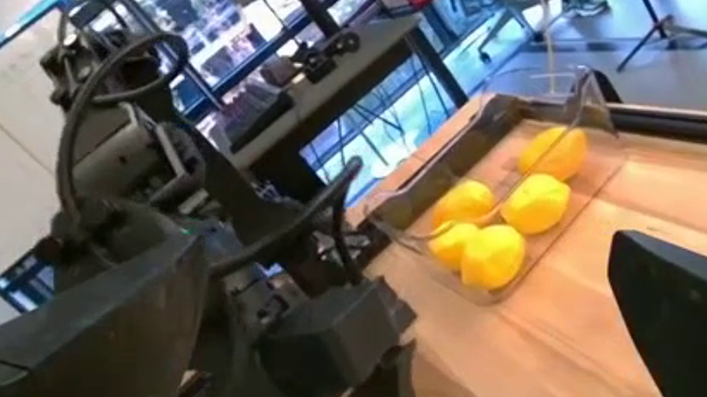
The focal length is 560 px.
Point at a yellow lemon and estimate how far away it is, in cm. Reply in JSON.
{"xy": [535, 209], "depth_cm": 55.5}
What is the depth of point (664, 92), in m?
2.139
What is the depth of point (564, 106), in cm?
70.3
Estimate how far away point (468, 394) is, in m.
0.473
